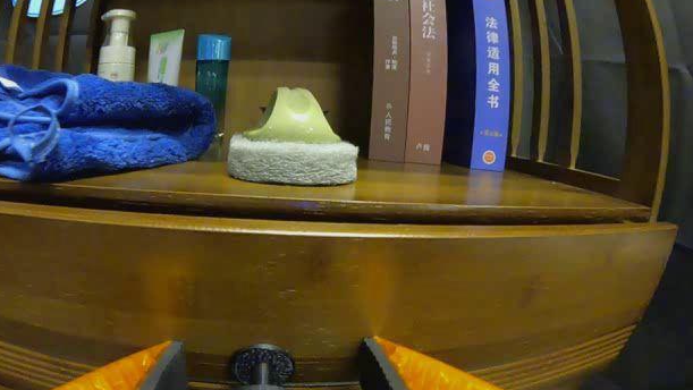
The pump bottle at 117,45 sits 0.33 metres from the camera.
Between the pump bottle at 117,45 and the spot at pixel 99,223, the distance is 0.34 metres.
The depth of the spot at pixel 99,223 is 0.11 metres.
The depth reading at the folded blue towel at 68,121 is 0.15 metres.
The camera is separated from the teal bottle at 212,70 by 0.36 metres.
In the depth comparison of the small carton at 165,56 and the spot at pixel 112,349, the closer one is the spot at pixel 112,349.
